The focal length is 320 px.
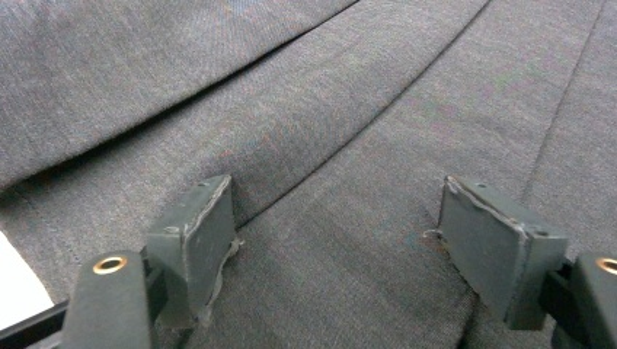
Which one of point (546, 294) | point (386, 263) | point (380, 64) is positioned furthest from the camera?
point (380, 64)

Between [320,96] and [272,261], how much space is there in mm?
64

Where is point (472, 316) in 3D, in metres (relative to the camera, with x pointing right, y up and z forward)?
(0.044, -0.038, 0.083)

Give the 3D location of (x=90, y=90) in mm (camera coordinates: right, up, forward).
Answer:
(-83, 32, 120)

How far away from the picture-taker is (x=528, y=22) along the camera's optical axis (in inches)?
7.30

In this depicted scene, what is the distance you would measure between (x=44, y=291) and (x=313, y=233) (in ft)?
0.268

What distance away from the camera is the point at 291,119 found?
0.357ft

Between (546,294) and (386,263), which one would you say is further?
(386,263)

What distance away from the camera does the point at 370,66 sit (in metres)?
0.137

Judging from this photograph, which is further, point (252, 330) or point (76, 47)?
point (76, 47)

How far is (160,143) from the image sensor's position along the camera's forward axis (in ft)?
0.368

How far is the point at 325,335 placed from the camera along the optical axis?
79mm

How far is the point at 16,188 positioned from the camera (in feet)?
0.341

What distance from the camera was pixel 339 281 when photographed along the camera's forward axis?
87 millimetres

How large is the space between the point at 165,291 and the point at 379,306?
5.3 centimetres

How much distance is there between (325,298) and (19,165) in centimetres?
10.7

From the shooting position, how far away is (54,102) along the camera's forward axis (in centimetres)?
11.1

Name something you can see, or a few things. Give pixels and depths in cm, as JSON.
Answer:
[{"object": "grey pleated fabric", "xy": [342, 146], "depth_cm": 11.5}]
